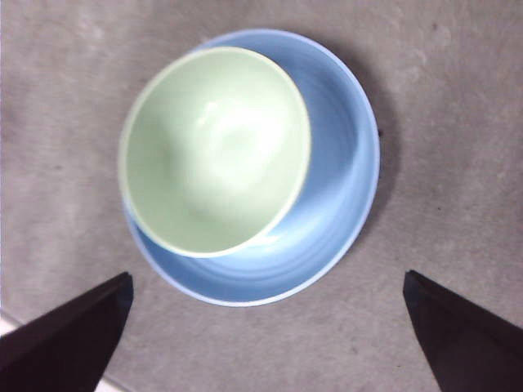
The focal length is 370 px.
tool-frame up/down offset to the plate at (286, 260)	7 centimeters down.
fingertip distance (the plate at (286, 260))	15 centimeters.
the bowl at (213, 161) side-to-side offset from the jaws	4 centimeters left.
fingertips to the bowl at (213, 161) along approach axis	19 centimeters.
